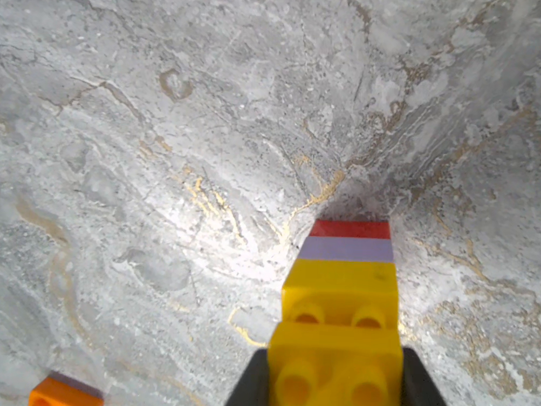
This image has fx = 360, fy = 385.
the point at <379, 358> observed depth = 8.3 cm
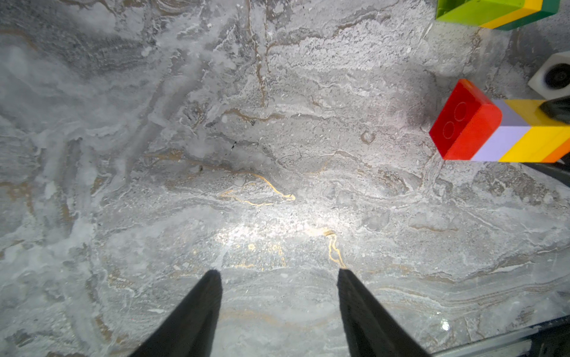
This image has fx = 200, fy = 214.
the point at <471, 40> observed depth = 18.5 cm
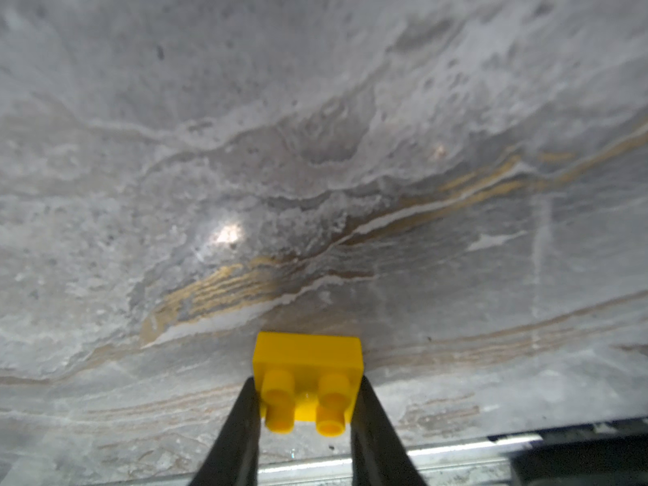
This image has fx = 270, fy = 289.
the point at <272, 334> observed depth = 8.4 cm
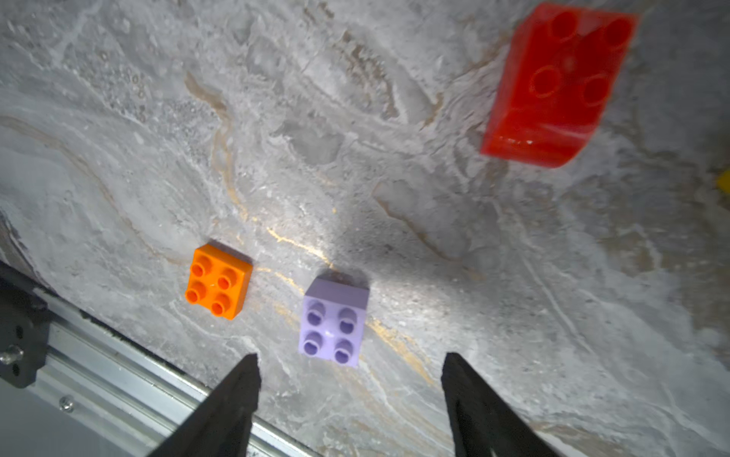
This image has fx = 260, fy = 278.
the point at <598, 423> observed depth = 13.6 cm
